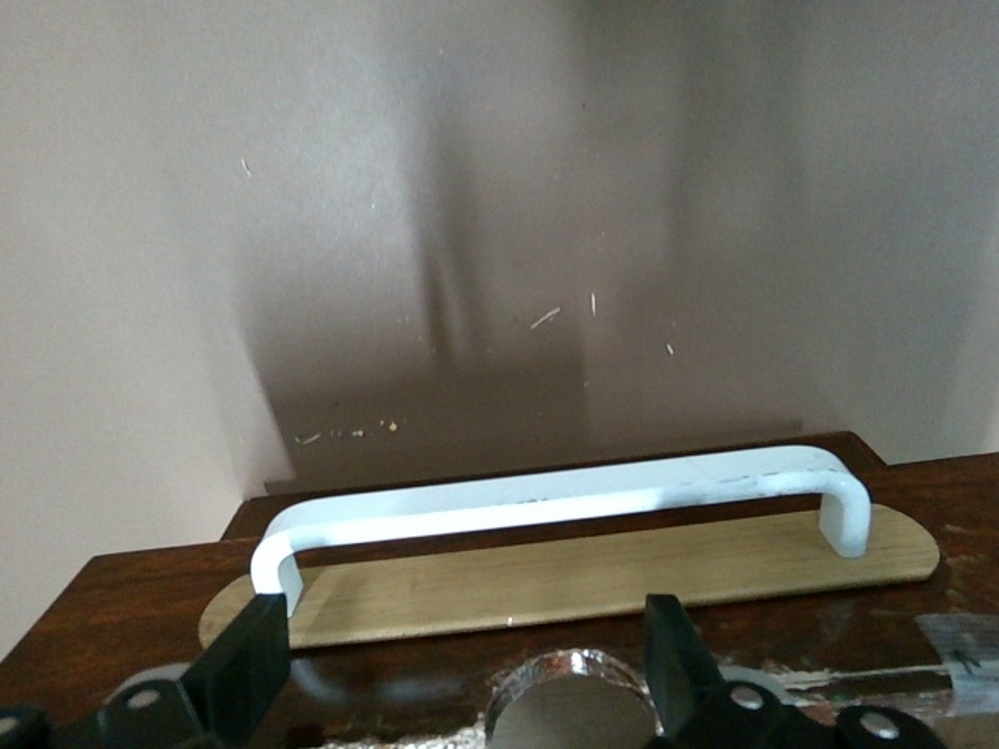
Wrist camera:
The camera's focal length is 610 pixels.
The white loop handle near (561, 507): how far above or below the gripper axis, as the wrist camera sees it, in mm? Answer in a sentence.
Move 30 millimetres up.
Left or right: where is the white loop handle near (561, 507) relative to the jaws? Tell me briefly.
Easy: right.
